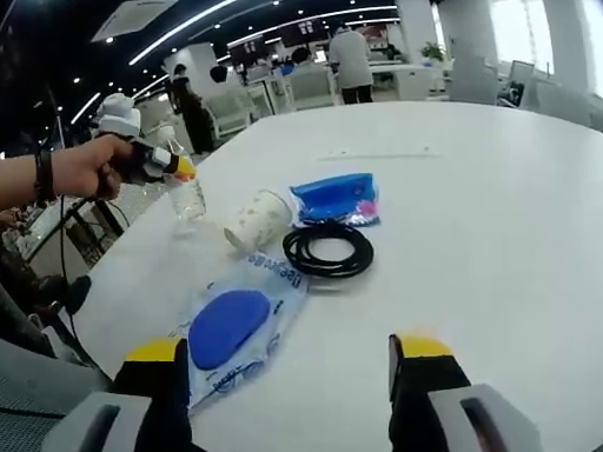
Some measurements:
the blue packet at (336,198) camera range (millimeters) ... 373
dist the blue packet at (336,198) to the surface at (303,175) (millimeters) ... 161
distance camera to the surface at (477,133) (millimeters) ... 538
far object the surface at (335,427) vs the surface at (226,230) ... surface at (226,230)
measured distance the surface at (463,200) to the surface at (477,133) (millimeters) ... 384
